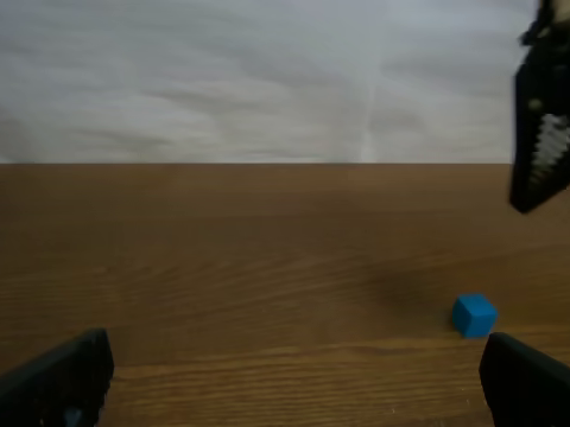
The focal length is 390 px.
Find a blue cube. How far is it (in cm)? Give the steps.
Location: (475, 314)
Endpoints: (453, 316), (496, 316)
Span in pixels = 496 - 453 = 43 px
Actual span: about 3.6 cm
Distance from the camera = focal length * actual span / span in pixels = 390 * 3.6 / 43 = 32.7 cm
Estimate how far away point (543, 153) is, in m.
0.217
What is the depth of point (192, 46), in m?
0.545
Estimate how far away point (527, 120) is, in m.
0.217
